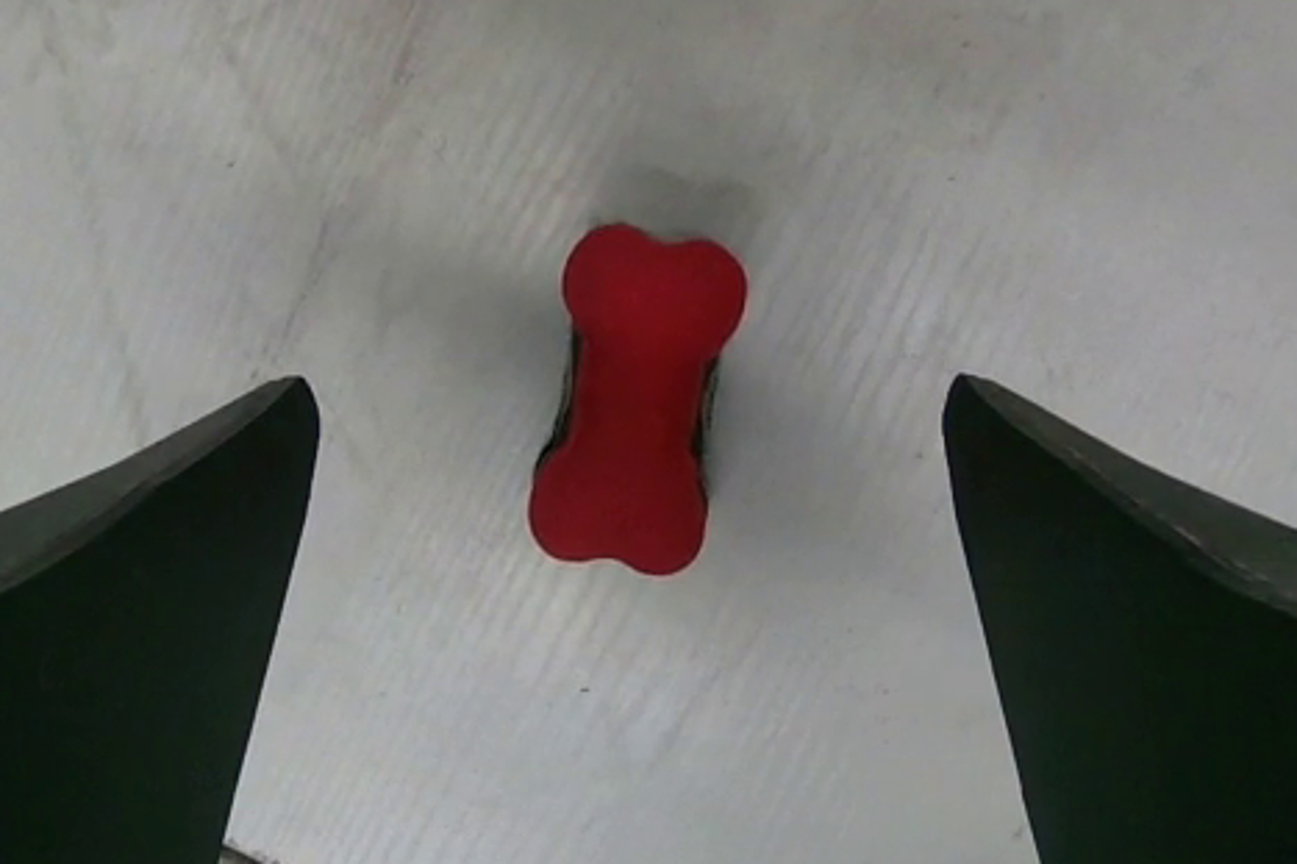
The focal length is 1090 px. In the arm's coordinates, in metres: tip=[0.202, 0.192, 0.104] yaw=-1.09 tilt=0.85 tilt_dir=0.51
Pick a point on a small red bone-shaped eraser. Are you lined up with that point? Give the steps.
Small red bone-shaped eraser: at (634, 398)
Spot straight below the gripper: (644, 356)
Offset right in the picture ≈ -0.002 m
Offset up in the picture ≈ -0.009 m
Picture right, in the arm's axes = (cos(yaw), sin(yaw)) = (cos(-1.09), sin(-1.09)) = (0.462, -0.887)
Picture up, in the arm's axes = (-sin(yaw), cos(yaw)) = (0.887, 0.462)
Move = offset right × picture right + offset up × picture up = -0.002 × (0.462, -0.887) + (-0.009) × (0.887, 0.462) = (-0.009, -0.002) m
New position = tip + move = (0.202, 0.192) + (-0.009, -0.002) = (0.193, 0.190) m
Length of the move = √((-0.009)² + (-0.002)²) = 0.009 m
Lined up (within 0.02 m)? 0.009 < 0.02, so yes
